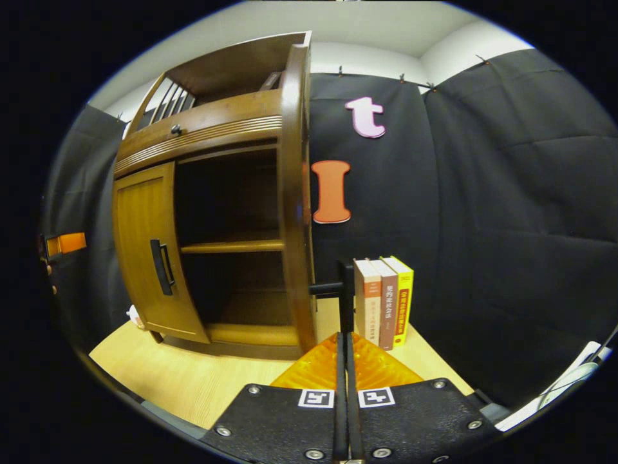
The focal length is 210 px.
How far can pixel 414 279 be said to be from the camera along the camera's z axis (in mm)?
1010

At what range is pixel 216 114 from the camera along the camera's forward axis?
0.373m

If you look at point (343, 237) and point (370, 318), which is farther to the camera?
point (343, 237)

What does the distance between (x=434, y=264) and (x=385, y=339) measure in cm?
72.4

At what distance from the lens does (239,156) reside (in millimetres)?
438

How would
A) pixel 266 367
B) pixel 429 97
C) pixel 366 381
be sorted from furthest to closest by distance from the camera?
1. pixel 429 97
2. pixel 266 367
3. pixel 366 381

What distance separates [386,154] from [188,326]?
117.4cm

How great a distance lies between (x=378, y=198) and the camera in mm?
969

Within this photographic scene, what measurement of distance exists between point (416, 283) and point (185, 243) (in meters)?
1.114

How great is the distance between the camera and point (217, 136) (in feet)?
1.226

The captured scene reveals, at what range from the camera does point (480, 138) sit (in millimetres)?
624

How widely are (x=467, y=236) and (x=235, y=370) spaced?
1.135m

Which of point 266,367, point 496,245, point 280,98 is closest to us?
point 280,98

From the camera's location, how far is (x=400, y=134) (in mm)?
943

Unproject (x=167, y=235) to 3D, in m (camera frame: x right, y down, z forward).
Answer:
(-0.350, 0.007, 0.417)

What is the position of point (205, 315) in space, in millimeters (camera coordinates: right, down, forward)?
(-317, 273, 512)

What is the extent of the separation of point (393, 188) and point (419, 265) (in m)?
0.499

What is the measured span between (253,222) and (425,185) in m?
0.900

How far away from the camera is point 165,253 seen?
0.402 meters

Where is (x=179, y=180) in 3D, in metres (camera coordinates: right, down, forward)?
(-0.327, -0.144, 0.424)

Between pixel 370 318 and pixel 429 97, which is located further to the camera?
pixel 429 97

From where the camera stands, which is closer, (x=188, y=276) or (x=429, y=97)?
(x=188, y=276)

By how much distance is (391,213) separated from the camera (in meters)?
0.977
